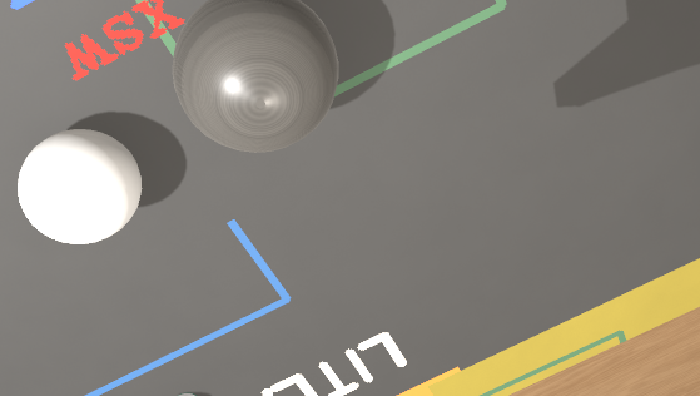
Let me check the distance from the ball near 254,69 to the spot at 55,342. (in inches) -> ~7.4 inches
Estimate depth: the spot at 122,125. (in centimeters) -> ~26.2 centimeters
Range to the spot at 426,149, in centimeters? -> ~29.1 centimeters
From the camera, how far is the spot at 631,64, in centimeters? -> ~28.5 centimeters
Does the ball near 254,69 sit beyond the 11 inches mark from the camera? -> no
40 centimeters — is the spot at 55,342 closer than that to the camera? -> yes
